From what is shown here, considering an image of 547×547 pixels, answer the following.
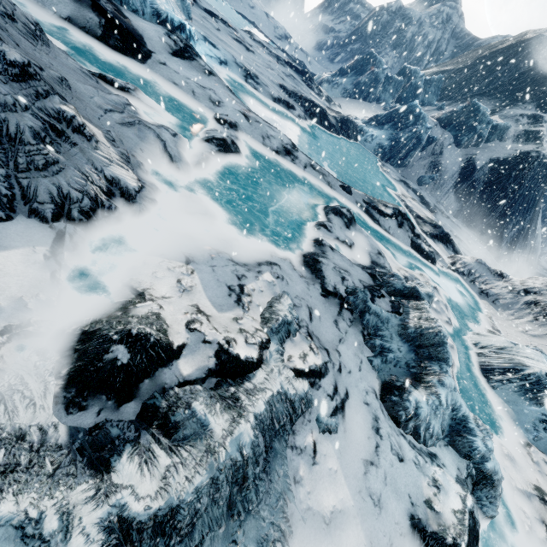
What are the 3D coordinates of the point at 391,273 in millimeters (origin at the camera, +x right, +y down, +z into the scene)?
(3377, -12, 7859)

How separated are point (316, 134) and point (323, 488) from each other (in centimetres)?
2008

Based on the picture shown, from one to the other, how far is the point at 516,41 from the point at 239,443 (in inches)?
2594

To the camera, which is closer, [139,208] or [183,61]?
[139,208]

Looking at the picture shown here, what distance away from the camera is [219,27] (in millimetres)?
20922

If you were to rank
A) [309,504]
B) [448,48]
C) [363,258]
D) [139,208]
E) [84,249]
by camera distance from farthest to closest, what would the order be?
[448,48], [363,258], [139,208], [84,249], [309,504]

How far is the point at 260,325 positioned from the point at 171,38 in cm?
1223

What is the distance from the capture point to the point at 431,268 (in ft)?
45.5

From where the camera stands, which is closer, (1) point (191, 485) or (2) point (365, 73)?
(1) point (191, 485)

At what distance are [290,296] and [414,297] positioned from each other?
3.88 meters

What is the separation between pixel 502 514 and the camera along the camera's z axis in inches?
218

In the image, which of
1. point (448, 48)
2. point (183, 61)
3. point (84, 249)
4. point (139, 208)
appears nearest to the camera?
point (84, 249)

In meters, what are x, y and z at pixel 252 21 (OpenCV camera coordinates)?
(-3.60, -43.31, 47.06)

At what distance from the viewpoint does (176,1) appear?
15.7 metres

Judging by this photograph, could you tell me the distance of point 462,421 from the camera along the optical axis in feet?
17.8

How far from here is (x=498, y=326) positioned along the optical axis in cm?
1375

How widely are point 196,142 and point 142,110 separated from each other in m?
1.52

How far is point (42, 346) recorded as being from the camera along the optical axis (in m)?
3.00

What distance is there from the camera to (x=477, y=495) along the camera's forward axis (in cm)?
500

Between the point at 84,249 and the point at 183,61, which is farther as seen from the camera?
the point at 183,61

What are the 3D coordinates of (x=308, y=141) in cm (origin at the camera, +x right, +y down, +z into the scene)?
(212, -810, 1678)

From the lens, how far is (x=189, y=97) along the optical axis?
31.1 feet

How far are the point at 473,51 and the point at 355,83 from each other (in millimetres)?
27501
